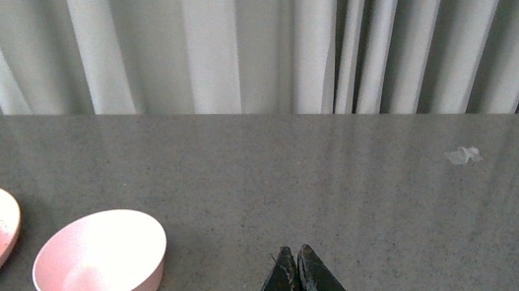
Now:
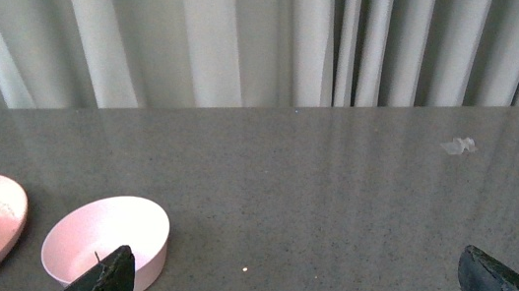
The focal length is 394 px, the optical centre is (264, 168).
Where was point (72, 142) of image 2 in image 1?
[68, 149]
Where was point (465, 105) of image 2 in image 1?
[469, 112]
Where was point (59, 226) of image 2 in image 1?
[53, 240]
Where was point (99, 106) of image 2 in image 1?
[97, 112]
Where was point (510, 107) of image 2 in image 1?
[515, 115]
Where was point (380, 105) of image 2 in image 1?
[382, 112]
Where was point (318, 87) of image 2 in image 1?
[319, 94]
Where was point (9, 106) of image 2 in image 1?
[4, 113]
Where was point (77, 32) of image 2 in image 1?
[74, 38]
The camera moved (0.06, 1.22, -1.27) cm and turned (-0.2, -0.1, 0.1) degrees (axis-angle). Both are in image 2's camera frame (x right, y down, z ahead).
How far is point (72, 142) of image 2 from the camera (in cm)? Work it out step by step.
Same point in image 1: (68, 149)
Lens distortion: small
Without the rotation = (68, 149) rotated by (0.2, 0.1, -0.1) degrees = (69, 148)
Shift in y = 148 - 142 = 6 px, too small to triangulate
Depth by eye: about 62.2 cm
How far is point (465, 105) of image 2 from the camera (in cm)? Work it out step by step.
Same point in image 1: (469, 112)
Lens distortion: small
Without the rotation = (469, 112) rotated by (0.2, 0.1, -0.1) degrees = (470, 110)
Shift in x = 470 - 465 = 5 px, too small to triangulate
Depth by eye: about 73.3 cm
